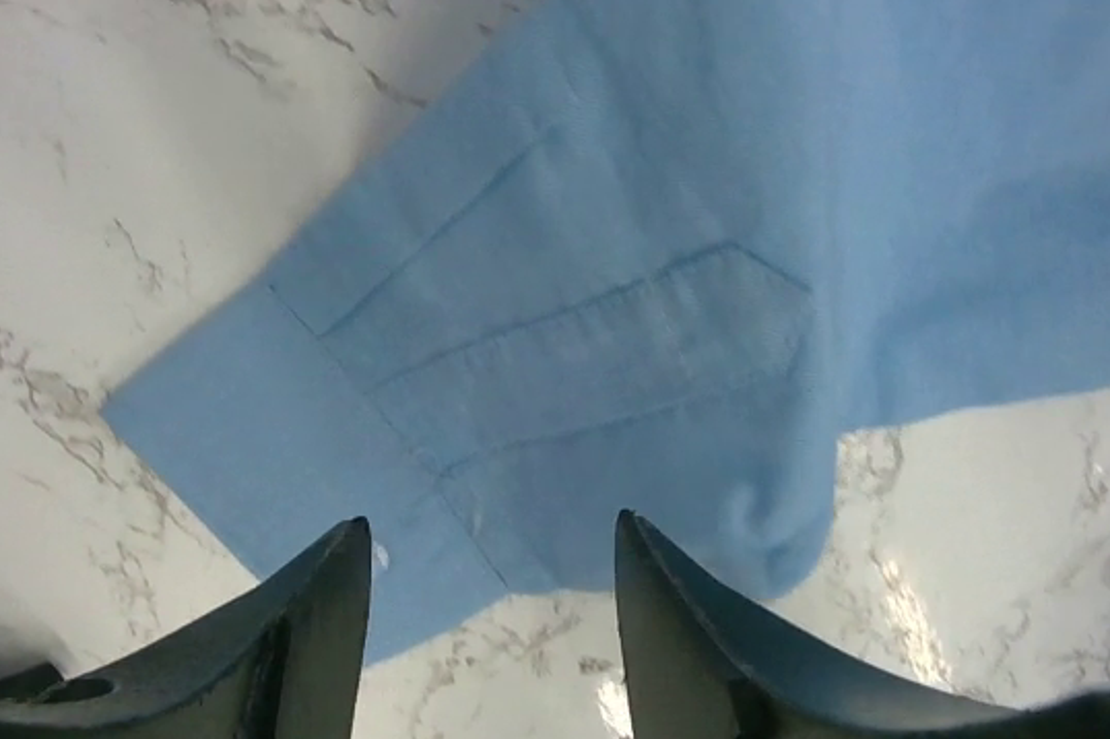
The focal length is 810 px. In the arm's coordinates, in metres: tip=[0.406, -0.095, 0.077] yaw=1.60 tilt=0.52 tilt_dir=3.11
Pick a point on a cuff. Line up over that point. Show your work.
Cuff: at (298, 455)
Going straight down, the gripper lands at: (483, 415)
Offset right in the picture ≈ -0.050 m
Offset up in the picture ≈ -0.011 m
Picture right, in the arm's axes = (cos(yaw), sin(yaw)) = (cos(1.60), sin(1.60)) = (-0.029, 1.000)
Picture up, in the arm's axes = (-sin(yaw), cos(yaw)) = (-1.000, -0.029)
Move = offset right × picture right + offset up × picture up = -0.050 × (-0.029, 1.000) + (-0.011) × (-1.000, -0.029) = (0.012, -0.050) m
Target = tip + move = (0.406, -0.095) + (0.012, -0.050) = (0.418, -0.145) m
Distance to move = √(0.012² + (-0.050)²) = 0.051 m
Lined up before moving (within 0.02 m)? 0.051 ≥ 0.02, so no
